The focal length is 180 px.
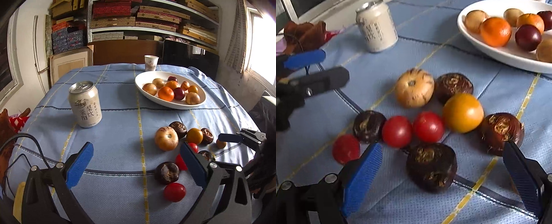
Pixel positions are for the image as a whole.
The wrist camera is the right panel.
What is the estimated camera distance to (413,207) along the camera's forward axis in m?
0.134

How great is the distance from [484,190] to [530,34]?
202 millimetres

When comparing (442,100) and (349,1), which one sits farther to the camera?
(349,1)

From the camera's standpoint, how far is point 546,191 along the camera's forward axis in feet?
0.196

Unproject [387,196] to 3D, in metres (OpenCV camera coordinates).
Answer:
(-0.026, 0.076, 0.146)

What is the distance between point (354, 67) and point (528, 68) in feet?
0.927

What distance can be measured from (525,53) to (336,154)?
0.878 ft

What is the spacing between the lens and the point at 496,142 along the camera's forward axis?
0.131 meters

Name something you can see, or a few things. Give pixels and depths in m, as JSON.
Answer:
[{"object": "white plate", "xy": [528, 65], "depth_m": 0.160}, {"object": "pale drink can", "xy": [377, 29], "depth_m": 0.278}, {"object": "pale yellow fruit", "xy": [414, 88], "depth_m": 0.185}]

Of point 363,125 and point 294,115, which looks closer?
point 363,125

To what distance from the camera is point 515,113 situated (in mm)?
161

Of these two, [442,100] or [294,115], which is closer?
[442,100]

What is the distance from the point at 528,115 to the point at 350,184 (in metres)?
0.172

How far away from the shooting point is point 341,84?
0.140 m

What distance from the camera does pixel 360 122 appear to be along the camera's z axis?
0.187m

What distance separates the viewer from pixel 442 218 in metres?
0.122

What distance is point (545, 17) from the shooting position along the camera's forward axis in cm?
20.4

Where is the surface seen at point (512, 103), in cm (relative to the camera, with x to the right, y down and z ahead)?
(10.7, -0.7, 16.9)
